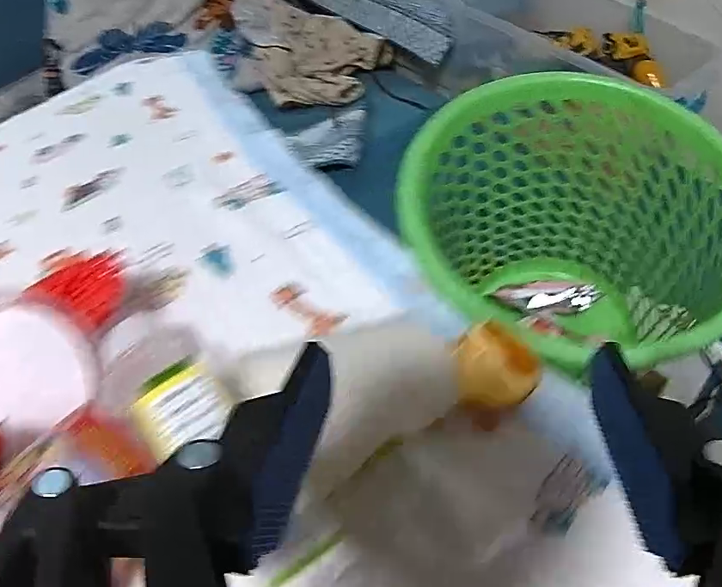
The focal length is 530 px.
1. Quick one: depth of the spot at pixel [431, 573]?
8.4 inches
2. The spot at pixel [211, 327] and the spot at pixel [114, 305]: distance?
2.4 inches
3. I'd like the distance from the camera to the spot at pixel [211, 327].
11.9 inches
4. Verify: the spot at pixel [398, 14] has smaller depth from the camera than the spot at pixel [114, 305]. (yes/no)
no
